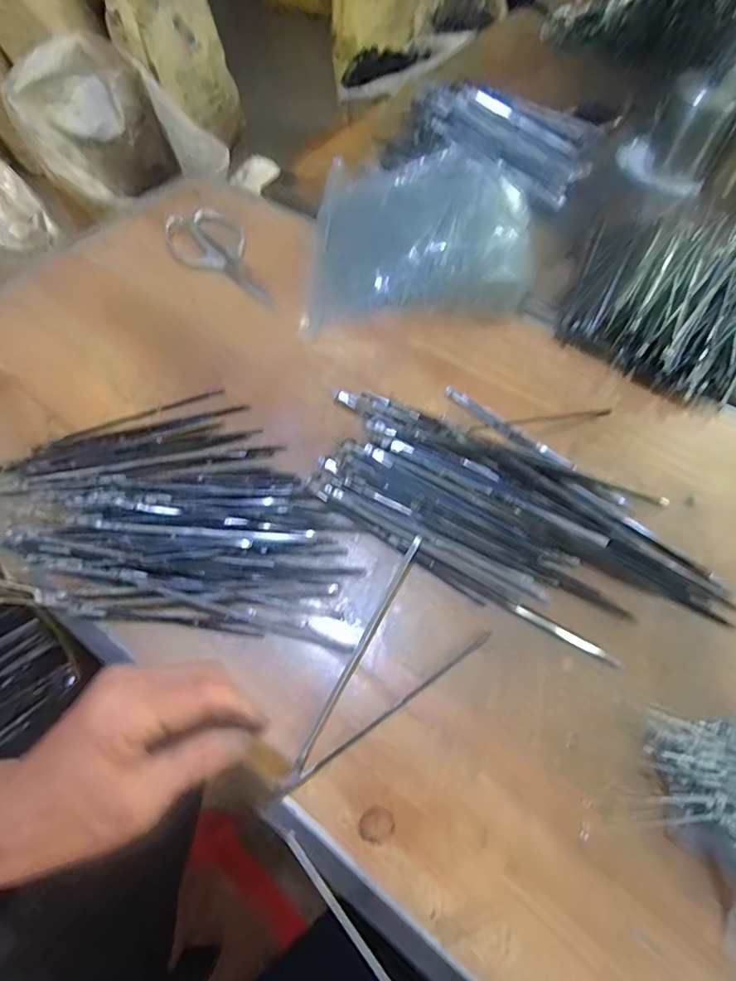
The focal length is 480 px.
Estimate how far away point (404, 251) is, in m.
0.481
